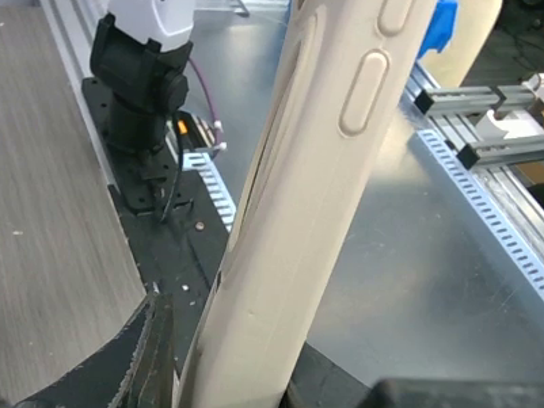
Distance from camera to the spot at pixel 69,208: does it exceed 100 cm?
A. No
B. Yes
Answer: A. No
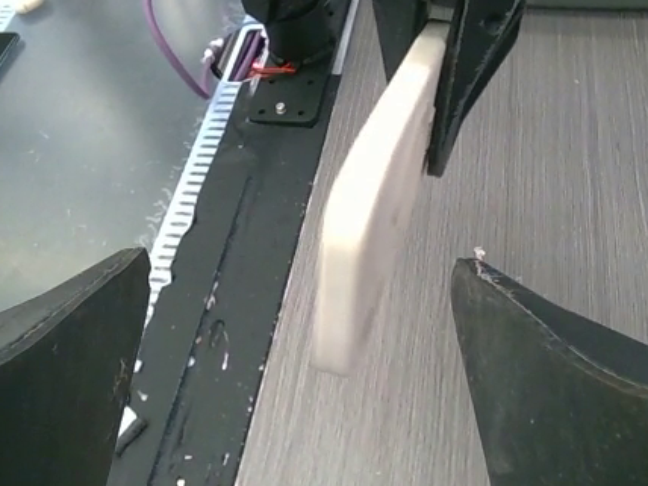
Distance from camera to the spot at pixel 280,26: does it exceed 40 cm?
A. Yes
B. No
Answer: A. Yes
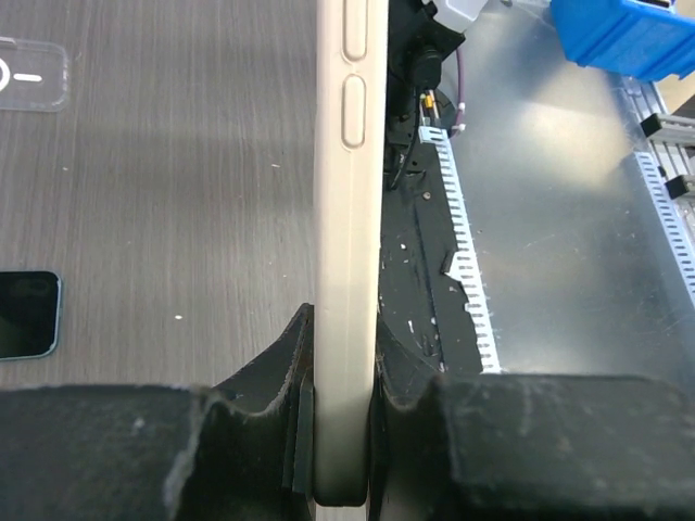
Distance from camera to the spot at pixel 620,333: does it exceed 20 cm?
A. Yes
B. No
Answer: A. Yes
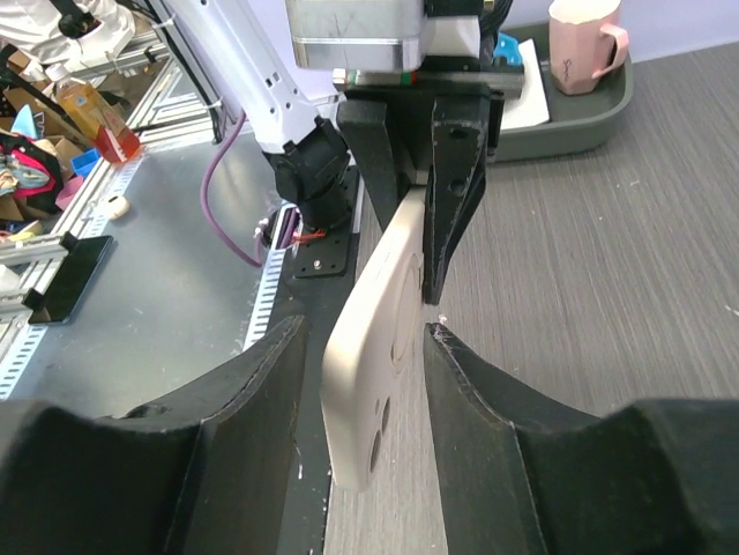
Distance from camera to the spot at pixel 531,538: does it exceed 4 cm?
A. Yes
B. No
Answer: A. Yes
